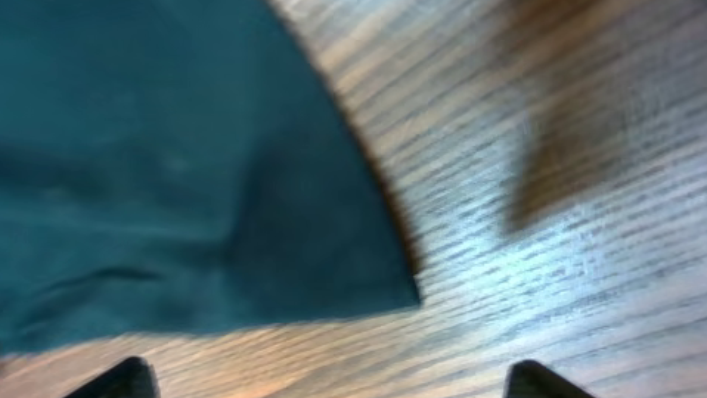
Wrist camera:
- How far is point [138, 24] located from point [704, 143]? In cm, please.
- About 11.8 cm
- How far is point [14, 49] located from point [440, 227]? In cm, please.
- About 11.5 cm
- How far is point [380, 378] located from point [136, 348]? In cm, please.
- About 9.4 cm
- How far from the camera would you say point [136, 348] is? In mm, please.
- About 177 mm
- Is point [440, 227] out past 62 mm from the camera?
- Yes
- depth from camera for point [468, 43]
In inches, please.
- About 3.7 in
